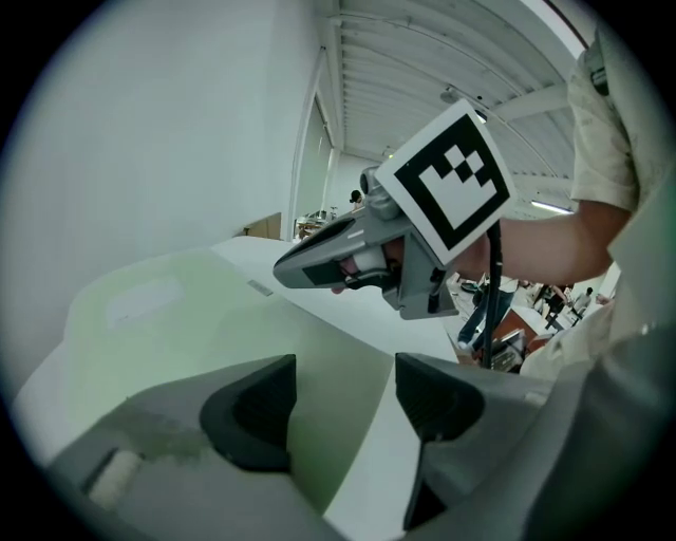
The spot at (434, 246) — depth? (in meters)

~0.094 m

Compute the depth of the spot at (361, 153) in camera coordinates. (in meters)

~3.489 m

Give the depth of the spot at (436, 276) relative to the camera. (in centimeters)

~10.7 cm

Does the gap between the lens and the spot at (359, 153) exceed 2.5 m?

yes

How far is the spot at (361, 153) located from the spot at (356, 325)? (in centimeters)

~457.2 cm

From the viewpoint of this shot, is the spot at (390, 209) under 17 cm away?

yes

